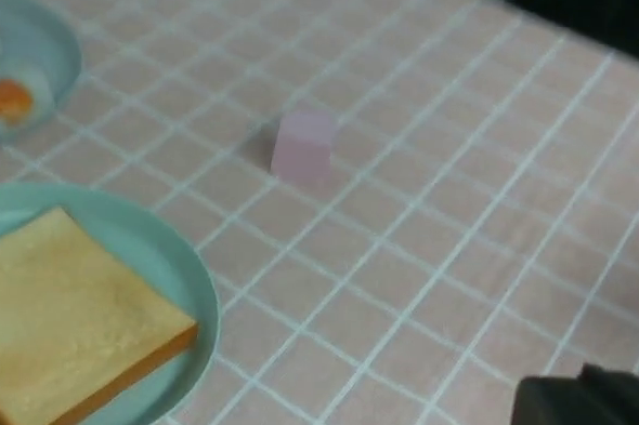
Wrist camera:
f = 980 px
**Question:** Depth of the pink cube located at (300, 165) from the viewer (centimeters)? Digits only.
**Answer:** 67.7

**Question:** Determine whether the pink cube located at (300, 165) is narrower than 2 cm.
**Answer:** No.

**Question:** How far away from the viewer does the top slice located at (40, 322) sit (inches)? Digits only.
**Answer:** 19.6

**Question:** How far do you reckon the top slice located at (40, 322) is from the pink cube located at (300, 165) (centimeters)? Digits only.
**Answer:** 25.0

